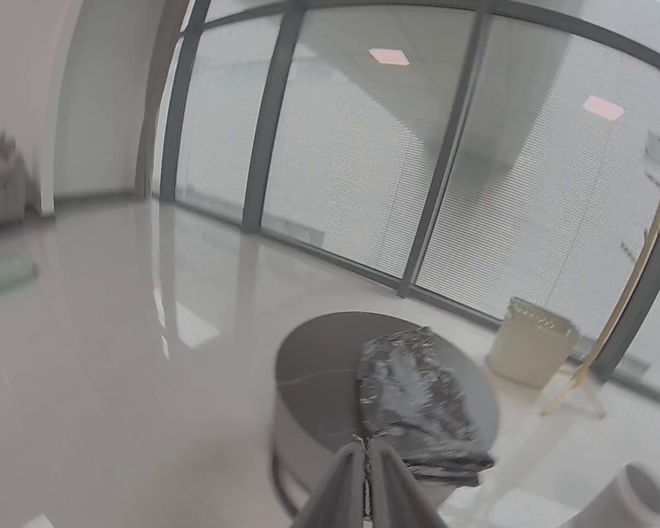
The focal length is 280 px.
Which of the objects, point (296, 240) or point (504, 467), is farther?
point (296, 240)

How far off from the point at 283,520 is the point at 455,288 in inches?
66.18

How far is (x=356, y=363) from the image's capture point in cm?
56.3

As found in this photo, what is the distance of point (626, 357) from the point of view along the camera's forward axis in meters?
1.183

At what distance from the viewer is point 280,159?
2338mm

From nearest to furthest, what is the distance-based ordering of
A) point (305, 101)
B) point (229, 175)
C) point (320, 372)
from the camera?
1. point (320, 372)
2. point (305, 101)
3. point (229, 175)

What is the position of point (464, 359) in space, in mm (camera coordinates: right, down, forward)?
(335, 238, 636)

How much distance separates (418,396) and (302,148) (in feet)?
7.021

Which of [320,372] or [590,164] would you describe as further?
[590,164]

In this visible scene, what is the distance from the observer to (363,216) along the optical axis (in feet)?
6.729

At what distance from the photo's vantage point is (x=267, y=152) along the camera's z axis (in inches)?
91.89

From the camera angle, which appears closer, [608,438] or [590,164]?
[608,438]

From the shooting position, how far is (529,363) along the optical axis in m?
1.095

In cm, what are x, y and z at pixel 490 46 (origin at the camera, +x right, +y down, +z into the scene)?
(96.1, -142.3, 139.7)

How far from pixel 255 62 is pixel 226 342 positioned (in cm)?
244.9

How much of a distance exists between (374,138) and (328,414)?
6.219 ft

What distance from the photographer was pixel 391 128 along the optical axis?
72.42 inches

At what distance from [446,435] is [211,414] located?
26.73 inches

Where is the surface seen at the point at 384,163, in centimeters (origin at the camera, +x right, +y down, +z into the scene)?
(36.5, -70.5, 190.7)

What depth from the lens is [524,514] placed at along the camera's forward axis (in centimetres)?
50.7

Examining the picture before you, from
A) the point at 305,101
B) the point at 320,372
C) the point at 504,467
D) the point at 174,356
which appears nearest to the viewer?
the point at 320,372

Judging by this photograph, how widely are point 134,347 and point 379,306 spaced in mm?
1274

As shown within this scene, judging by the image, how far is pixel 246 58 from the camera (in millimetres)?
2327
